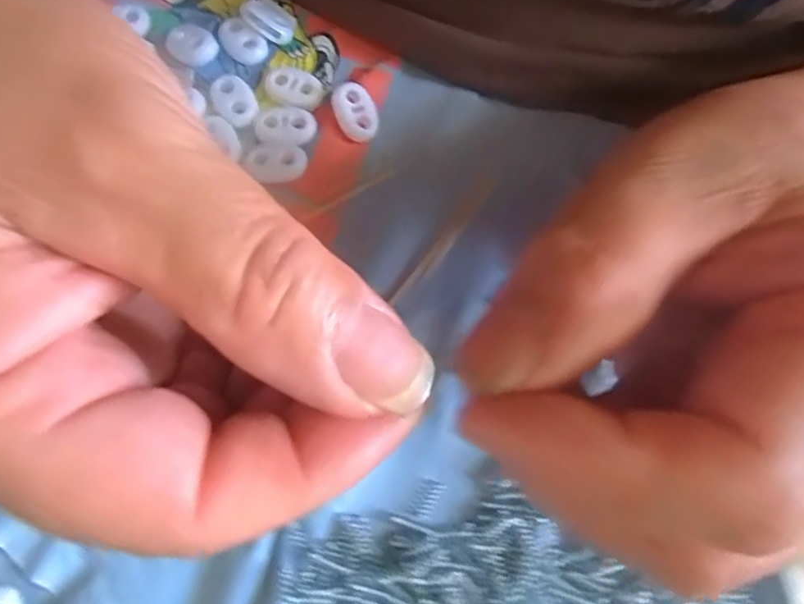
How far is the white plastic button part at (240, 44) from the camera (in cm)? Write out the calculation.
Endpoints: (220, 24), (264, 61)
True size ~ 2.3 cm
Size in the image = sqrt((264 - 220)**2 + (61 - 24)**2) = 57 px
Focal length ~ 540 px
Depth = focal length * true size / size in the image = 540 * 2.3 / 57 = 21.8 cm
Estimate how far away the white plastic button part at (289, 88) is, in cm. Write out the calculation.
Endpoints: (263, 78), (322, 98)
True size ~ 2.4 cm
Size in the image = sqrt((322 - 263)**2 + (98 - 78)**2) = 62 px
Depth = focal length * true size / size in the image = 540 * 2.4 / 62 = 20.9 cm
